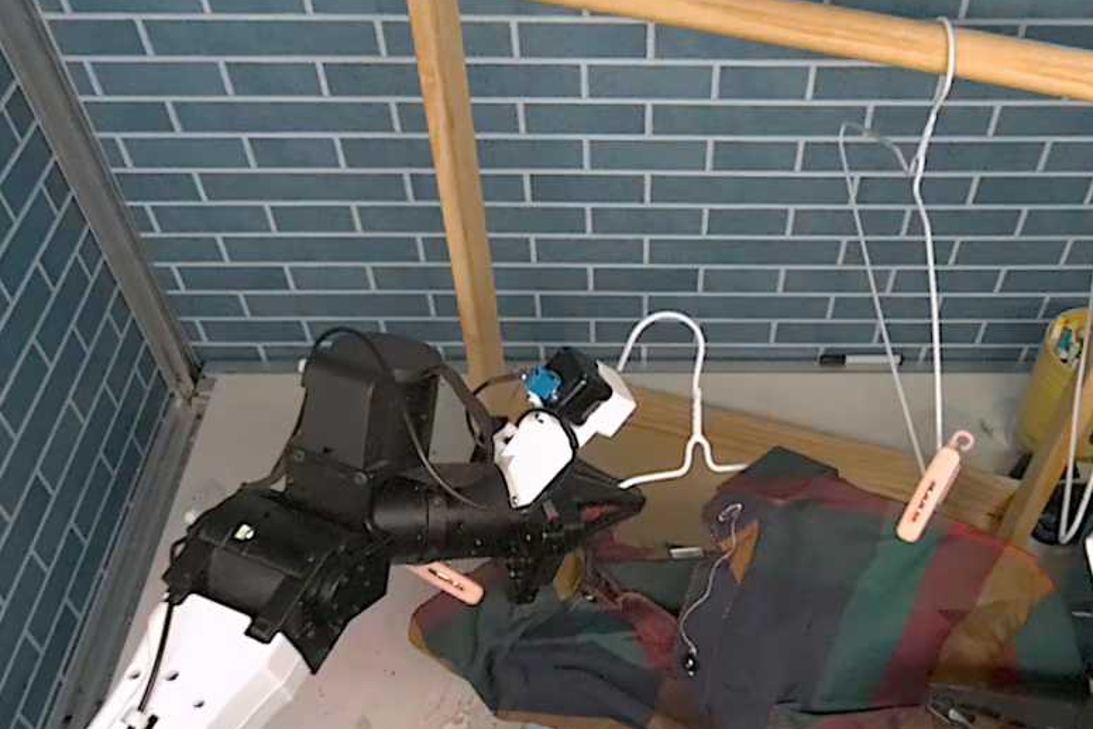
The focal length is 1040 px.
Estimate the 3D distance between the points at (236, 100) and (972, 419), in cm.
85.4
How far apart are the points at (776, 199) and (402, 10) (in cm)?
49.0
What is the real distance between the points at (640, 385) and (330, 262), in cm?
37.4
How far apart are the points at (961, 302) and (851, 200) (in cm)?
18.8
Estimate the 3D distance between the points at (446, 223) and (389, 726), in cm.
45.1
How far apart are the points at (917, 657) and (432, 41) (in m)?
0.532
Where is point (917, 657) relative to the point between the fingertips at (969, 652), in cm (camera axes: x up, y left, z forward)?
-1.3, 1.4, 5.3
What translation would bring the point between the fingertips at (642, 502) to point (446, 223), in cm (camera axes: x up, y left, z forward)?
22.2, 16.1, 18.4
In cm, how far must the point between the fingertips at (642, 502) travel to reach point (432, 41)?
36.3
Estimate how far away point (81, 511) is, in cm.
105.4
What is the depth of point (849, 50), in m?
0.649
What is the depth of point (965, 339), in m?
1.243
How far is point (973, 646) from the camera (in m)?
0.603
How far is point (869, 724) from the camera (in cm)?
61.3
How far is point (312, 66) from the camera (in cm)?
97.8
